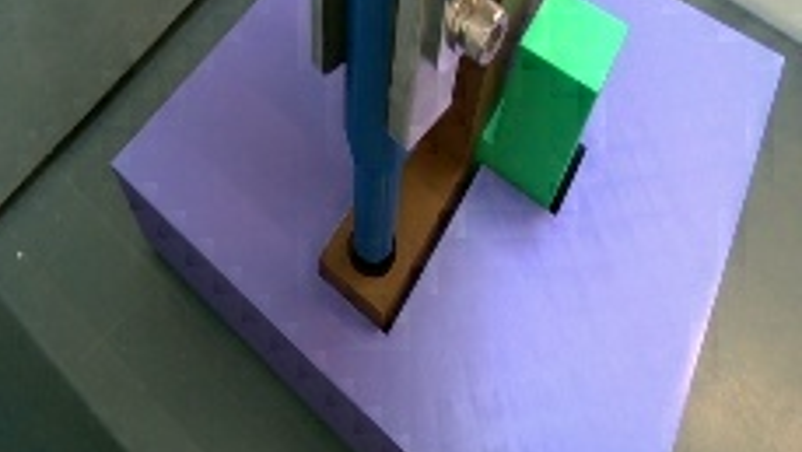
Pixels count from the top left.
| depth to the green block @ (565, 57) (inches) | 7.6 |
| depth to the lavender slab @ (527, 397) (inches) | 7.8 |
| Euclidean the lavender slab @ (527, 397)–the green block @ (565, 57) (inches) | 3.6 |
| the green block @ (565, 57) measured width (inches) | 1.2 |
